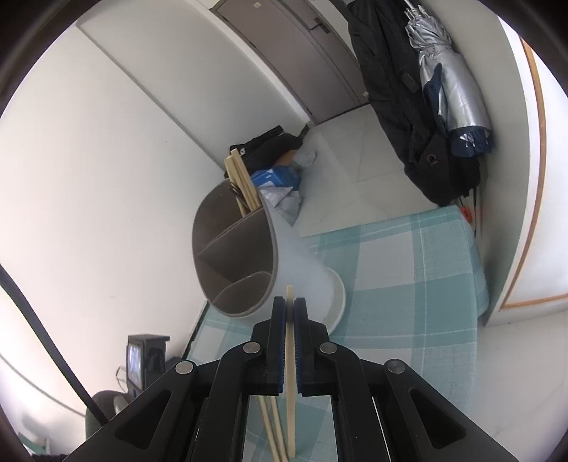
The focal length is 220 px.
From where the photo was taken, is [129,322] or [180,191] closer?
[129,322]

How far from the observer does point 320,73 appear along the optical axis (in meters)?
1.718

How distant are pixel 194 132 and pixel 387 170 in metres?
1.196

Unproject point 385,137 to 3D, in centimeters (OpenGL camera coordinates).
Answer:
(63.0, 72.9, -122.9)

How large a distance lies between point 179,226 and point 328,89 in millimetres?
2003

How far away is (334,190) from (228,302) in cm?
110.3

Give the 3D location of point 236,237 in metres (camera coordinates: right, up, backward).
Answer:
(-0.051, 0.009, -0.206)

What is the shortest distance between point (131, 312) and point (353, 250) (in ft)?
3.469

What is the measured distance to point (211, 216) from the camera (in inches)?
9.06

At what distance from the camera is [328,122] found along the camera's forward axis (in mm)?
2093

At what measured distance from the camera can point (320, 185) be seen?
1.321 m

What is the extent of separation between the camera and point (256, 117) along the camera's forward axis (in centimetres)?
166.3

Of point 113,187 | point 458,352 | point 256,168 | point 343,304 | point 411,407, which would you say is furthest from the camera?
point 256,168

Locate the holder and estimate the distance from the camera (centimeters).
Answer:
(249,263), 22.7 centimeters

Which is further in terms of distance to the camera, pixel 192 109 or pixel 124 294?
pixel 192 109

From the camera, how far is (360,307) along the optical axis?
0.228 meters

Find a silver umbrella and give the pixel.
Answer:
[447, 82]

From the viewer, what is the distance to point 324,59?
156.8 cm

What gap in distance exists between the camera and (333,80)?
5.744ft
